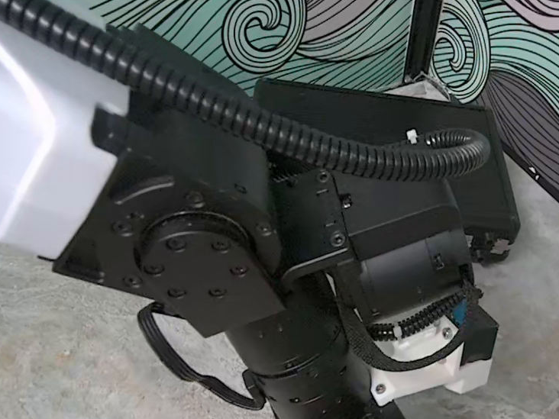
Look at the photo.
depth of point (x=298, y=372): 25.4 centimetres
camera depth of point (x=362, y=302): 23.1 centimetres
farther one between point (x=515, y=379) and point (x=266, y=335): point (x=515, y=379)
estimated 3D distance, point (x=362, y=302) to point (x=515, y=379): 32.4 centimetres
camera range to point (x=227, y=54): 69.9 centimetres
